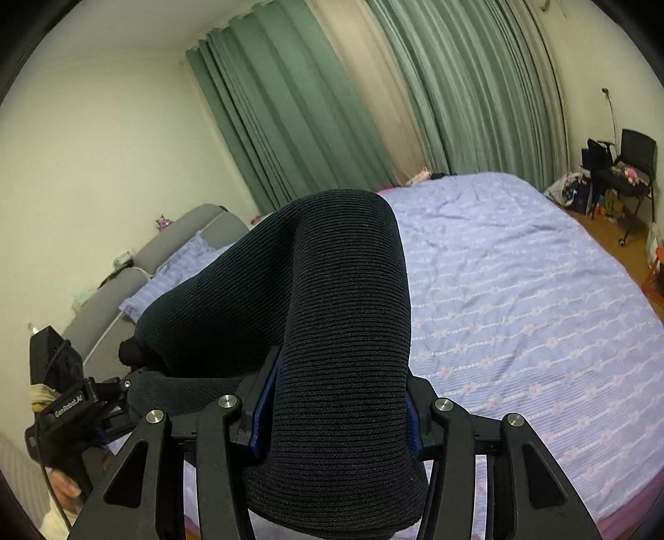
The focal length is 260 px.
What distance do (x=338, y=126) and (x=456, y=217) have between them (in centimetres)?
152.3

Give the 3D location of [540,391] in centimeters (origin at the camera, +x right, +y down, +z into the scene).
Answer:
(38.1, 19.8, 33.1)

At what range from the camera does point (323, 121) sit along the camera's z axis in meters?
1.876

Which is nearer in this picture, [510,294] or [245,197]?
[510,294]

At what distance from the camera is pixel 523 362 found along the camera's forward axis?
39.6 cm

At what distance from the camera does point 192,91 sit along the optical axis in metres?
1.670

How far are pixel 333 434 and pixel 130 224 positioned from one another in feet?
5.803

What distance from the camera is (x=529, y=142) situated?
1524mm

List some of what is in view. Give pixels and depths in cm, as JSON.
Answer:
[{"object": "grey headboard", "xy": [174, 241], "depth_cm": 130.8}, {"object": "lilac flowered sheet", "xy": [518, 290], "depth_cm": 53.2}]

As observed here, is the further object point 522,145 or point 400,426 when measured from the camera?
point 522,145

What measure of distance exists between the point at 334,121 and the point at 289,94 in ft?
1.618

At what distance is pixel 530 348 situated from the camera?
1.342 ft

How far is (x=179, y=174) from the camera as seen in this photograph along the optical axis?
1.603 meters

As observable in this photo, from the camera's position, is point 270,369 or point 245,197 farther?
point 245,197

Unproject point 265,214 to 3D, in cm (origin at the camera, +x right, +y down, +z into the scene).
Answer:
(-71.4, -72.4, 247.3)

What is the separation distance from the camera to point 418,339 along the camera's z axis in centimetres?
55.4

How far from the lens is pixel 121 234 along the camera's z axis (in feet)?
3.709

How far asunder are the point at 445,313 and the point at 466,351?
0.125 meters
